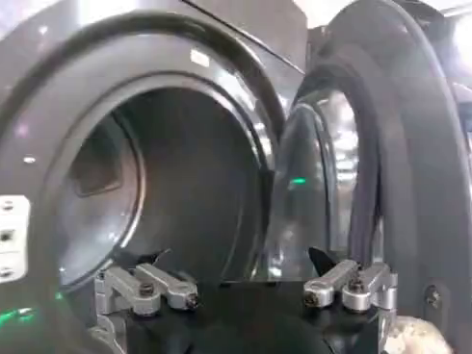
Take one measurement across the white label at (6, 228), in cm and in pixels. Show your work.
True size ~ 8.4 cm
Edges: (4, 281), (8, 195)
Apparent size = sqrt((8 - 4)**2 + (281 - 195)**2) = 86 px
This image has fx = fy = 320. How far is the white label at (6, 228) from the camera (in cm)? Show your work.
Depth = focal length * true size / apparent size = 320 * 8.4 / 86 = 31.3 cm
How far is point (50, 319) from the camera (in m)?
0.338
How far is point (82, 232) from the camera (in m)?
1.060
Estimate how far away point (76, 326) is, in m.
0.358
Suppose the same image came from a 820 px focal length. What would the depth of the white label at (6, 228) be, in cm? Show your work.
Depth = focal length * true size / apparent size = 820 * 8.4 / 86 = 80.1 cm
